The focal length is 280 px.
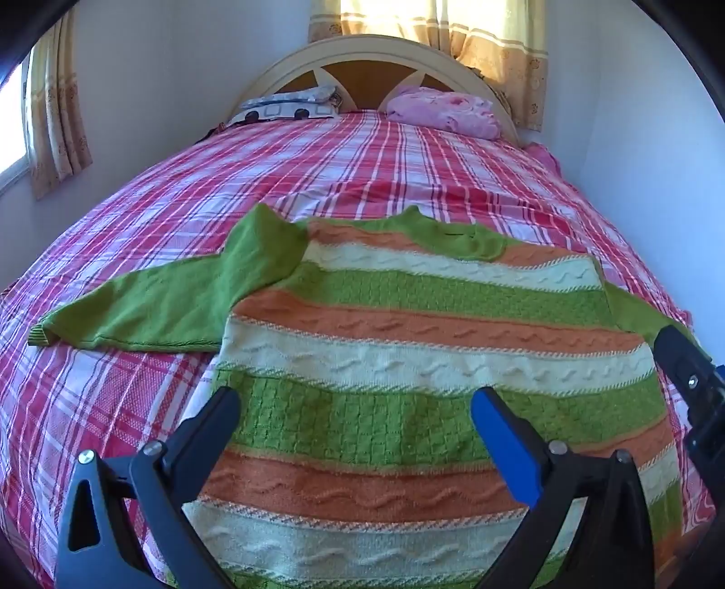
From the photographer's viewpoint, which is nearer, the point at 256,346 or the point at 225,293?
the point at 256,346

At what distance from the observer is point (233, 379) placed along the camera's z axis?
0.535ft

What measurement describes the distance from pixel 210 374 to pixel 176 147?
2.16m

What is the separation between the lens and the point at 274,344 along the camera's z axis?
18.4cm

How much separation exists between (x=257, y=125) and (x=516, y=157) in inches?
45.74

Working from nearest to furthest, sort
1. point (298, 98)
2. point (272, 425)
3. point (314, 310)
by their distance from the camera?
point (272, 425)
point (314, 310)
point (298, 98)

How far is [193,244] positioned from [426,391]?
326 millimetres

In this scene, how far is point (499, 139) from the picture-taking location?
3.312ft

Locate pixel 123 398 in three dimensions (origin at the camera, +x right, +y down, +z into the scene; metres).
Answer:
(-0.189, 0.073, 0.159)

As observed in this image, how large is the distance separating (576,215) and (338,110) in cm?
146.7

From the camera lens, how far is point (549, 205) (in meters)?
0.44

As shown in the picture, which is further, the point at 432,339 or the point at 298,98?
the point at 298,98

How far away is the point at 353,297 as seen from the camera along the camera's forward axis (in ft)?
0.76

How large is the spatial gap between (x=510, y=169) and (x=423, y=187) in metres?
0.47

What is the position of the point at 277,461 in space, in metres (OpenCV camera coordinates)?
(-0.042, 0.083, 0.131)

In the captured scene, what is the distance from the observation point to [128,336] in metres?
0.20

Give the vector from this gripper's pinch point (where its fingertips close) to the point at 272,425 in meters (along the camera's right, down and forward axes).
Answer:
(-0.048, 0.033, 0.016)

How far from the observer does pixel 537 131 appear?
1.23 meters

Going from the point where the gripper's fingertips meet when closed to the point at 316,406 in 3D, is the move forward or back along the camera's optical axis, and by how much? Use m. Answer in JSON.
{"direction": "forward", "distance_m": 0.029}

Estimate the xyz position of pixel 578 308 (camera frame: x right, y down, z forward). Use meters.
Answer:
(0.240, 0.000, 0.226)

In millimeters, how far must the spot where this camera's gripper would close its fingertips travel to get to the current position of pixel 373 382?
44

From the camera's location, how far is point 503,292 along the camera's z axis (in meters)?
0.24

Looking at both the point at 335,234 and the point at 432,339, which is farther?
the point at 335,234

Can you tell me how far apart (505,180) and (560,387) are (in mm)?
577

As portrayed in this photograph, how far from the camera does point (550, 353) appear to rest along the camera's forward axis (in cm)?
18.5

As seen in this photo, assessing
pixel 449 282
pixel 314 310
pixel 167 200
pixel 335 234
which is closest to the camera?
pixel 314 310

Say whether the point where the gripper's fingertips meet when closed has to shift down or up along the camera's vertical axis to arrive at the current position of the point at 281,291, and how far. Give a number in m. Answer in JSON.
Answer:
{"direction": "up", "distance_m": 0.049}
